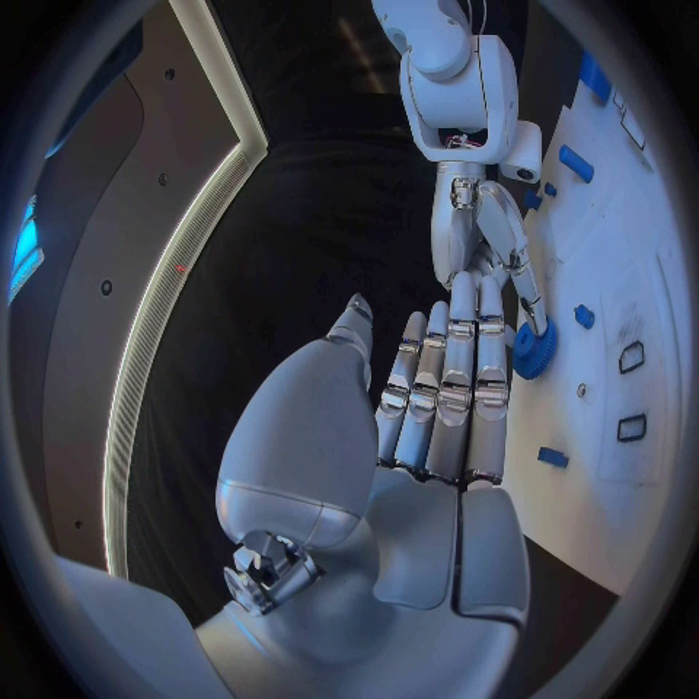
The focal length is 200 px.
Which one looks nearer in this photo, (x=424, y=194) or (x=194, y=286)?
(x=424, y=194)

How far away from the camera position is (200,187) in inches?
33.68

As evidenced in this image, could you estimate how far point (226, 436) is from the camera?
63.0 cm

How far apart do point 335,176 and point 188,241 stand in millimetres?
946

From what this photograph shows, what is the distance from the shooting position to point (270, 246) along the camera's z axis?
0.821m

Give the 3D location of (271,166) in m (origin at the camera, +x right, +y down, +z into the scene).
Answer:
(-0.556, -1.008, 1.060)

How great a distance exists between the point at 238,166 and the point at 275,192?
485 mm

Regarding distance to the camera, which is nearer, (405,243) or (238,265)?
(405,243)

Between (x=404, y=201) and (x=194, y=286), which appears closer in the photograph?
(x=404, y=201)

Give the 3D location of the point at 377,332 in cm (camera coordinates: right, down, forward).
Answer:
(7.9, -4.5, 61.8)

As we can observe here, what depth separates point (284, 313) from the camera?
704 millimetres

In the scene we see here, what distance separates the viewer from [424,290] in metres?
0.616

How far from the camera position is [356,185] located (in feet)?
2.660

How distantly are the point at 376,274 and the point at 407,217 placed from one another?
254mm

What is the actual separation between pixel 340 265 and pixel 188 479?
3.212ft

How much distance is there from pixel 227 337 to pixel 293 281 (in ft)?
1.129

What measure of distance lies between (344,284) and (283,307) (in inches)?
9.52

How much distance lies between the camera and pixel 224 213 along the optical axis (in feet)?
3.397

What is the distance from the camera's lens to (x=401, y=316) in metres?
0.611

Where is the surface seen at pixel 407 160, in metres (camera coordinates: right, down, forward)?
(0.272, -0.765, 0.797)

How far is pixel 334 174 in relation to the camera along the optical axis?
870 millimetres
